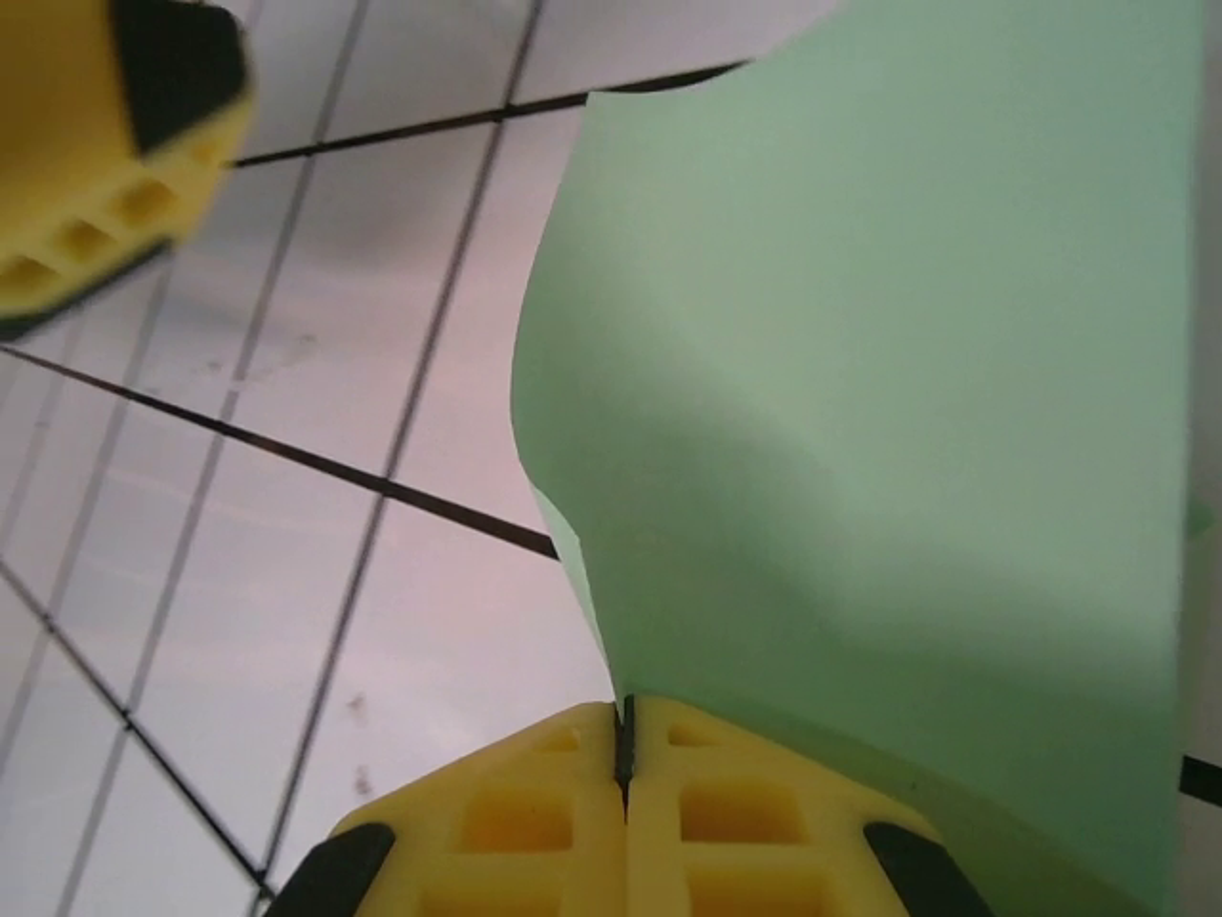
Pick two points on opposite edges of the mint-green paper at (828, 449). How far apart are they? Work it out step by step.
True size ≈ 11.3 cm
Edge pixels: (518, 440), (1184, 461)
Size in pixels = √((1184 − 518)² + (461 − 440)²) = 666 px
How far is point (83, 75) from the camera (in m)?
0.114
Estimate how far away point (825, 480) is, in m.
0.116
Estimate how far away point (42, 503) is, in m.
0.353
